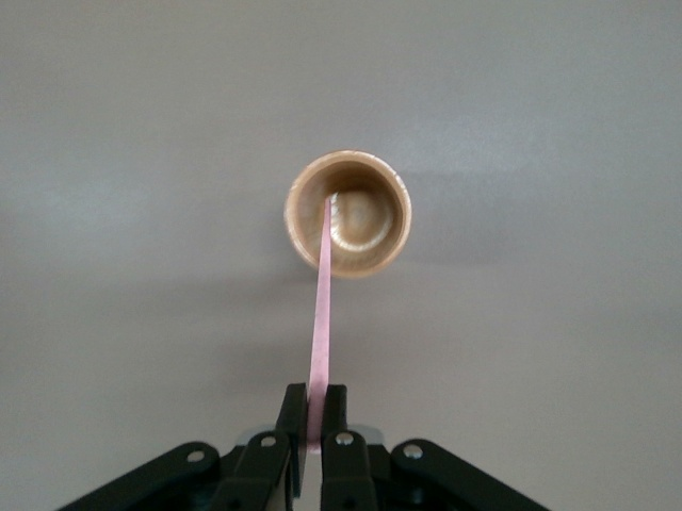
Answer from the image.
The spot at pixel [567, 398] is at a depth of 391 millimetres.
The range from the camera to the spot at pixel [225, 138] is 397 millimetres.
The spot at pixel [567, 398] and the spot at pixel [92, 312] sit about 484 millimetres from each other.
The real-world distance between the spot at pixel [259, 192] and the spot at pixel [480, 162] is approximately 209 millimetres.
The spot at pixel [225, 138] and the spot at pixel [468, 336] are 301 millimetres apart.
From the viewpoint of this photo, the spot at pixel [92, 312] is 427 millimetres away.
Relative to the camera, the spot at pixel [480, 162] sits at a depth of 377 millimetres.
